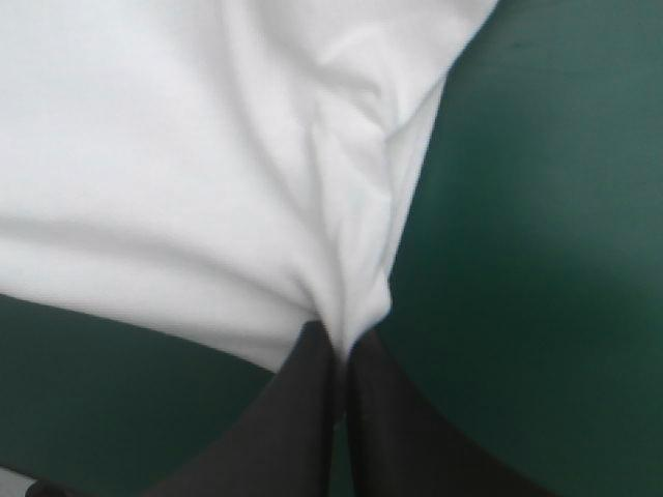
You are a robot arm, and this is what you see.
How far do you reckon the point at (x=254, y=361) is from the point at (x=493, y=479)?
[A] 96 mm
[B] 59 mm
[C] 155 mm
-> [A] 96 mm
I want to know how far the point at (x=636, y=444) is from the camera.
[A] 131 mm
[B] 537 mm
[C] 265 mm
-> [A] 131 mm
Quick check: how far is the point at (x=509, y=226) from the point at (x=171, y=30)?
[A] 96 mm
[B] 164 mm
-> [A] 96 mm
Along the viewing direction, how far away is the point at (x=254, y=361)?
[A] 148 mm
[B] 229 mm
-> [A] 148 mm
